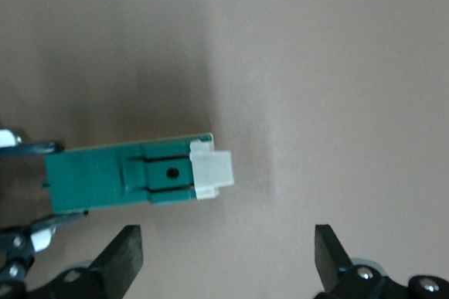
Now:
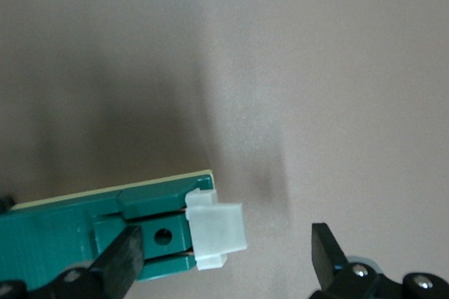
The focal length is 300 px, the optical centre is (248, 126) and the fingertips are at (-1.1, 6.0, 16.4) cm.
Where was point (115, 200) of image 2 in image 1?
[139, 147]
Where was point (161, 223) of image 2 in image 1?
[172, 163]
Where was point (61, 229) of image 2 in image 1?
[99, 166]
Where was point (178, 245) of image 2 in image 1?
[183, 180]
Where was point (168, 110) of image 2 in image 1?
[180, 84]
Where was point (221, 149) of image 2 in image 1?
[220, 117]
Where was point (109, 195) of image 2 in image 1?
[134, 144]
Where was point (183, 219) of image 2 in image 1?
[188, 161]
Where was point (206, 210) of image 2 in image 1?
[205, 154]
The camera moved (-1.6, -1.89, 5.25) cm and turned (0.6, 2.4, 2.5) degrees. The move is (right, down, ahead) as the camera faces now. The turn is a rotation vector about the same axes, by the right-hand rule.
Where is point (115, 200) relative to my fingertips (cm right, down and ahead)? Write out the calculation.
In image 1: (139, 147)
Lens distortion: small
With the camera's turn undone = (139, 147) rotated by (-0.6, -2.4, -2.5) degrees = (126, 156)
Shift in y = 156 - 200 = -44 px
Pixels from centre = 156 - 126 = 30 px
Depth = (focal length * move down - pixels from centre * move ahead) / shift = (300 * (-1.89) - 30 * 5.25) / (-44) = (-567 - 157.5) / (-44) = -724.5 / (-44) = 16.5 cm
Right of the camera = (x - centre x) * depth / focal length = (115 - 248) * 16.5 / 300 = -7.3 cm
Down from the camera = (y - centre y) * depth / focal length = (200 - 126) * 16.5 / 300 = 4.1 cm
From the fingertips = (right, down, depth) - fingertips = (-7.3, 4.1, 16.5) - (-1.1, 6.0, 16.4) = (-6.2, -1.9, 0.1) cm
Between the fingers? no
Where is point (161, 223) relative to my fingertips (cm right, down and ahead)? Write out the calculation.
In image 1: (172, 163)
Lens distortion: small
With the camera's turn undone = (172, 163) rotated by (-0.6, -2.4, -2.5) degrees = (160, 170)
Shift in y = 170 - 223 = -53 px
Pixels from centre = 170 - 126 = 44 px
Depth = (focal length * move down - pixels from centre * move ahead) / shift = (300 * (-1.89) - 44 * 5.25) / (-53) = (-567 - 231) / (-53) = -798 / (-53) = 15.1 cm
Right of the camera = (x - centre x) * depth / focal length = (161 - 248) * 15.1 / 300 = -4.4 cm
Down from the camera = (y - centre y) * depth / focal length = (223 - 126) * 15.1 / 300 = 4.9 cm
From the fingertips = (right, down, depth) - fingertips = (-4.4, 4.9, 15.1) - (-1.1, 6.0, 16.4) = (-3.3, -1.1, -1.3) cm
Between the fingers? maybe
